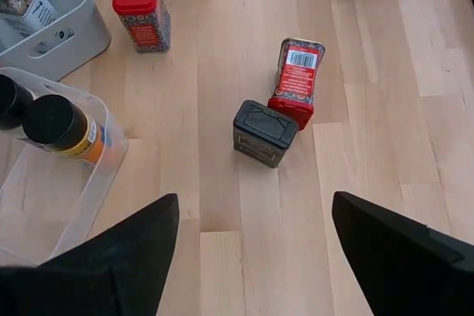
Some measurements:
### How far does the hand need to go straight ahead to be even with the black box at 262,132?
16.3 centimetres

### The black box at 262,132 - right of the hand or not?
yes

